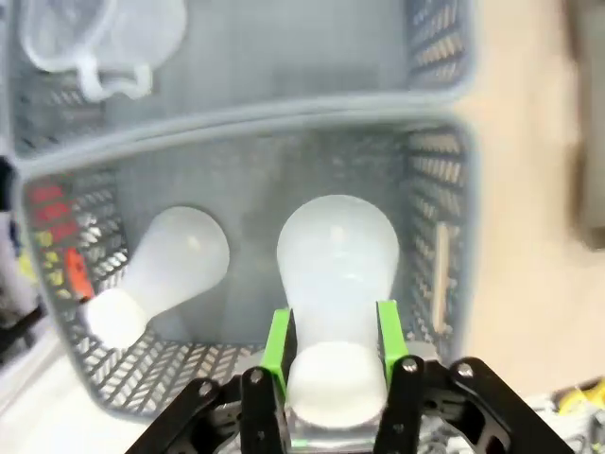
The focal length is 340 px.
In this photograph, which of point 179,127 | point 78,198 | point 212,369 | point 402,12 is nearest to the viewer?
point 179,127

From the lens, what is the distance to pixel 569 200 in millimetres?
270

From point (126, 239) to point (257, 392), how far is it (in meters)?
0.292

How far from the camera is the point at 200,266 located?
0.899 feet

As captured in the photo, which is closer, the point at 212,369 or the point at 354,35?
the point at 354,35

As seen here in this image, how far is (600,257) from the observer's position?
11.11 inches

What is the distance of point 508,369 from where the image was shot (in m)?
0.338

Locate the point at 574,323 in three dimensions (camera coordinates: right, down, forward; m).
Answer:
(0.324, 0.109, 0.310)

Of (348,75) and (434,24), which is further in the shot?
(348,75)

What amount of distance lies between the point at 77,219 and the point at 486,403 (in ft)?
1.049

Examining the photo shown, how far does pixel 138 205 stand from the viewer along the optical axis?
0.316 meters

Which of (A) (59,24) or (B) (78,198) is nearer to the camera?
(A) (59,24)

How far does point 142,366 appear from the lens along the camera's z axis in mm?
312

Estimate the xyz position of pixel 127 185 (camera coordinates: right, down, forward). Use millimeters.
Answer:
(-178, -46, 311)

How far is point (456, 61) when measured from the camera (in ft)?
0.497

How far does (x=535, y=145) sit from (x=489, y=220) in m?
0.086

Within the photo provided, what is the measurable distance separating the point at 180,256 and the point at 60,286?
0.113 meters

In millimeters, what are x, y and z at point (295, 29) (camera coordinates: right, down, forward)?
(-7, -166, 248)

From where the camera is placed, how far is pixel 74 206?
0.259 meters

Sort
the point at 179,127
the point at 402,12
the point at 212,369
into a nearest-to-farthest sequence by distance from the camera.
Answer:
the point at 179,127 → the point at 402,12 → the point at 212,369

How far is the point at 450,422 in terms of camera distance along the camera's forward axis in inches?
3.69

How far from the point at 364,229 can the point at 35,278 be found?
254 millimetres

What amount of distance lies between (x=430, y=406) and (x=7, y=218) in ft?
5.485
